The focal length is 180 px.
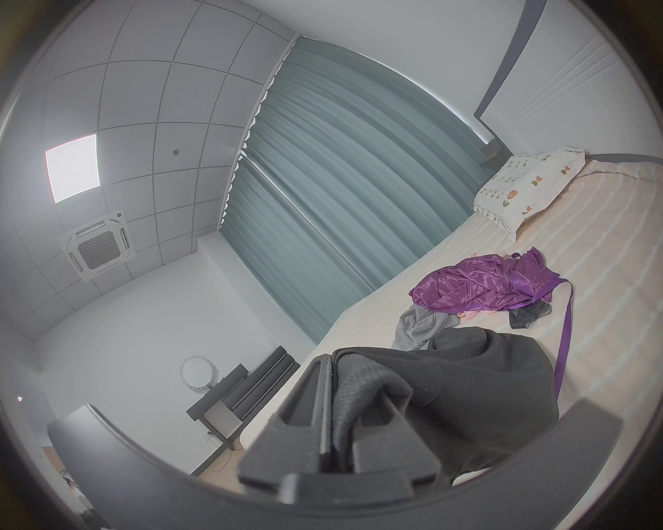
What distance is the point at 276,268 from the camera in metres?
2.618

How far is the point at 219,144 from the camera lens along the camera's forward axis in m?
1.753

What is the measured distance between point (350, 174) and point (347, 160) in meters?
0.131

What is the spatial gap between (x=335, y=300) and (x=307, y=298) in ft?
1.561

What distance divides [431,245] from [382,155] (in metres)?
0.903

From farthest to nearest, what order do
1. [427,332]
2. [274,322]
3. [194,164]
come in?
1. [274,322]
2. [194,164]
3. [427,332]

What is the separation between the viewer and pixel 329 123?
56.94 inches

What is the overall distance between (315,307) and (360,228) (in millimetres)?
1348

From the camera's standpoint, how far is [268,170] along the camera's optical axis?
2.002 metres

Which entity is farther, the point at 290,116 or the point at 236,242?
the point at 236,242

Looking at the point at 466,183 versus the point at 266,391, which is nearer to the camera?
the point at 466,183

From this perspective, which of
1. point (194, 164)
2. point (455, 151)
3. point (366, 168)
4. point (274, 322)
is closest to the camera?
point (455, 151)

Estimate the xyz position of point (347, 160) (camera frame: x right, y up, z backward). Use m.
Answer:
(0.152, 0.987, -1.534)

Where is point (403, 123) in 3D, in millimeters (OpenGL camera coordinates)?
(598, 1183, -1179)

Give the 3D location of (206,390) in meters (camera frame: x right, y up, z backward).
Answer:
(-1.764, -1.771, -1.896)

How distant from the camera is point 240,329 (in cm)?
267.1

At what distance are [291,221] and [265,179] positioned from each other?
666mm

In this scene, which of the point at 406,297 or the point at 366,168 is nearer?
the point at 406,297

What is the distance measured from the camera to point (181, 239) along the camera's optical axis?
2426mm

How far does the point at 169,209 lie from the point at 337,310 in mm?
2693

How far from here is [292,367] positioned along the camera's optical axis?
2.497 meters

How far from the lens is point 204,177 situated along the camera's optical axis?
1.971 meters

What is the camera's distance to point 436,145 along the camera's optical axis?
1139mm
